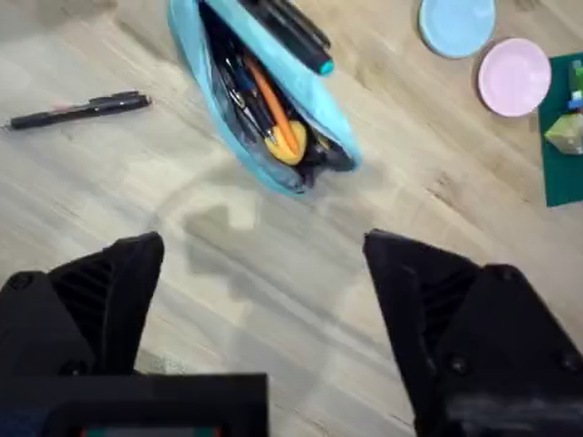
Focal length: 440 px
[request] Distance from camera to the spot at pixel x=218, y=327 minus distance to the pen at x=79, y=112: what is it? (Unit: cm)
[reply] Around 6.4 cm deeper.
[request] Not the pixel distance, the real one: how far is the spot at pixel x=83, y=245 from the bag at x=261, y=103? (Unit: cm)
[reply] I get 22.8 cm.
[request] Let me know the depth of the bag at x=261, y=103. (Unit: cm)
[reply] That's 41.1 cm.
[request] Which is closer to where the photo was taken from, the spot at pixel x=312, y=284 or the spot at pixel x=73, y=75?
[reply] Going with the spot at pixel x=73, y=75.
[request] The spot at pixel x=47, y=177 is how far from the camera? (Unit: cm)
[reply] Maybe 41.9 cm.
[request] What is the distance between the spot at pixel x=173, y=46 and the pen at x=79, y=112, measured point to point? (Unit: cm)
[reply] Close to 11.0 cm.
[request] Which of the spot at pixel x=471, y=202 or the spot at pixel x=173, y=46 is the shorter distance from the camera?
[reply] Looks like the spot at pixel x=173, y=46.
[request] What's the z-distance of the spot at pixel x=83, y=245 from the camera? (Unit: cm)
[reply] About 43.5 cm.
